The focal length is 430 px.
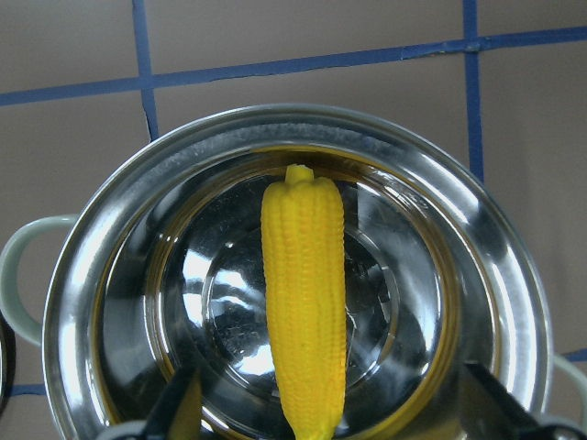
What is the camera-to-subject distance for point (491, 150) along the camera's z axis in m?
0.314

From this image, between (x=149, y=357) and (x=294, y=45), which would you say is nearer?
(x=149, y=357)

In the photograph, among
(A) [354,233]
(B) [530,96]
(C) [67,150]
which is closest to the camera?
(A) [354,233]

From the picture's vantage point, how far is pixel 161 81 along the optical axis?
324mm

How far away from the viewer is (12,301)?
22.1 centimetres

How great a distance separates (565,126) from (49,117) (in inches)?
15.36

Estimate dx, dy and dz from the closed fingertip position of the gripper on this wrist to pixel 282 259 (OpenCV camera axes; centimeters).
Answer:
(-1.9, -3.7, 7.2)

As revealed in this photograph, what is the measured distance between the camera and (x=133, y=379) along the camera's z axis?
243mm

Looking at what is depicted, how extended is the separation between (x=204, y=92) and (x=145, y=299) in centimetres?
16.0

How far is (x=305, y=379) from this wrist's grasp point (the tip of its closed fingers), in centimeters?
8.5

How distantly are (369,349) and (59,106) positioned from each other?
297mm

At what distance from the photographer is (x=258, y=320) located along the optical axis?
0.302 meters

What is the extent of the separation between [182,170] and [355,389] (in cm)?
19.1

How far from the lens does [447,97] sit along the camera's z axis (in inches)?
12.29

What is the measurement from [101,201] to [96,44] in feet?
0.604

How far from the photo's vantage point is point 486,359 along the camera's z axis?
0.711ft

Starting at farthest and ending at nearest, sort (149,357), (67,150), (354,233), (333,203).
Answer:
(67,150)
(354,233)
(149,357)
(333,203)

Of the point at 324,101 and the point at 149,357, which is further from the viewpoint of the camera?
the point at 324,101

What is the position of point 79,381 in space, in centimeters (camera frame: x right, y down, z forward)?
(-10.8, 8.1, 21.4)

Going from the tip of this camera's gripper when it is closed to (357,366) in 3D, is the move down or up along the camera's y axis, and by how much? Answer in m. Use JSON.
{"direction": "down", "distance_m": 0.043}

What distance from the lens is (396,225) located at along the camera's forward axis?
27.2cm

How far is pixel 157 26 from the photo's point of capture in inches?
12.59

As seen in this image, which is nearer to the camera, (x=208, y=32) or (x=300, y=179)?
(x=300, y=179)

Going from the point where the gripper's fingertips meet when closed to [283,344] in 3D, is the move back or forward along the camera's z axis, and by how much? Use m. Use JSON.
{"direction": "forward", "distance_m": 0.080}

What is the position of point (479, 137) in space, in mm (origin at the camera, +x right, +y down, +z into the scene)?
(136, -62, 313)

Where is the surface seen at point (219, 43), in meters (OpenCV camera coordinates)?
(-0.056, -0.133, 0.318)

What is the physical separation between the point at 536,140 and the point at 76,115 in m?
0.348
